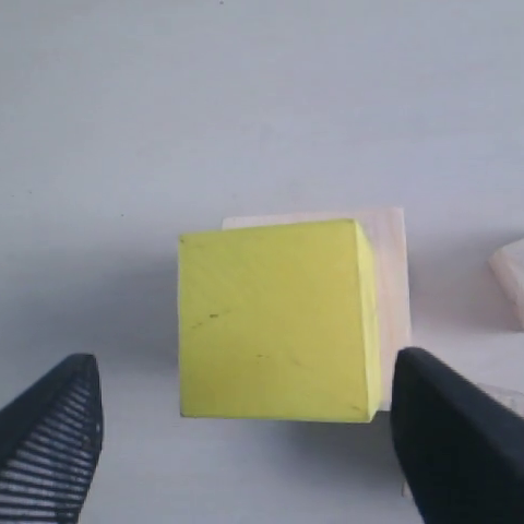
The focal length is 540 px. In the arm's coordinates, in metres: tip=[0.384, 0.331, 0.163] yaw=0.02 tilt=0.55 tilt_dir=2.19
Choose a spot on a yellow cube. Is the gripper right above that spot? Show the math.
Yellow cube: at (278, 302)
Where the gripper would land: (290, 364)
Error right in the picture ≈ -0.005 m
Error up in the picture ≈ 0.019 m
Picture right, in the arm's axes = (cos(yaw), sin(yaw)) = (cos(0.02), sin(0.02)) = (1.000, 0.020)
Picture up, in the arm's axes = (-sin(yaw), cos(yaw)) = (-0.020, 1.000)
Move = error right × picture right + error up × picture up = -0.005 × (1.000, 0.020) + 0.019 × (-0.020, 1.000) = (-0.005, 0.019) m
New position = tip + move = (0.384, 0.331) + (-0.005, 0.019) = (0.379, 0.350) m
Length of the move = √((-0.005)² + 0.019²) = 0.01965 m
Lined up (within 0.02 m)? 0.01965 < 0.02, so yes
